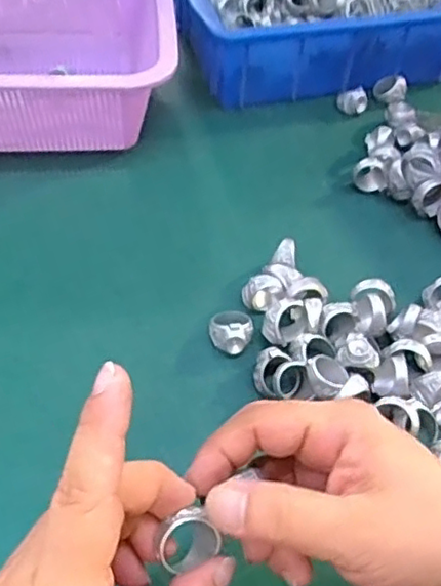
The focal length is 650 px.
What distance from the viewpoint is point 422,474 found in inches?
9.21

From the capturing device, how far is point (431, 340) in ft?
1.22

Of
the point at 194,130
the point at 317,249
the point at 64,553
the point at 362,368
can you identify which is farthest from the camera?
the point at 194,130

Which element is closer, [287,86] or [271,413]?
[271,413]

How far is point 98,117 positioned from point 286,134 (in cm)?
15.3

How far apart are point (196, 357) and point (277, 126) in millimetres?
237

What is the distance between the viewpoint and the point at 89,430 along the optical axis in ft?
0.65

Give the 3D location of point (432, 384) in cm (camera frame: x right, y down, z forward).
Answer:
(11.7, 5.0, 35.6)

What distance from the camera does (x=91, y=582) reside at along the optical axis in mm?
188

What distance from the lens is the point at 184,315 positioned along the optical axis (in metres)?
0.41

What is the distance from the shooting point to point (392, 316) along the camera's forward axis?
1.325 ft

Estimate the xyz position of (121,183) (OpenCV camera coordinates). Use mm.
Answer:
(-72, -80, 480)

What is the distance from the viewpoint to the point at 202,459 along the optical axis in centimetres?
25.4

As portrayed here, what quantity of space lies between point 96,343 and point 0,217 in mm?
127

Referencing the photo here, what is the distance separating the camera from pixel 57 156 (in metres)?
0.50

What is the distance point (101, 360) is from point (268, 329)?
3.97 inches

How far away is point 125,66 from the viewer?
570 millimetres

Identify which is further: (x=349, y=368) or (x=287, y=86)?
(x=287, y=86)

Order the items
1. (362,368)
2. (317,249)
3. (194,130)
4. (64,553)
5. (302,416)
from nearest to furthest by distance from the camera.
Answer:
(64,553)
(302,416)
(362,368)
(317,249)
(194,130)

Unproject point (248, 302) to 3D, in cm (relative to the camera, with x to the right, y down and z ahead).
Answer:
(1.7, 0.6, 40.3)

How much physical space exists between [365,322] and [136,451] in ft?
0.50

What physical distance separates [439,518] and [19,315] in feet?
0.91

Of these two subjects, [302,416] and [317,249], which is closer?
[302,416]
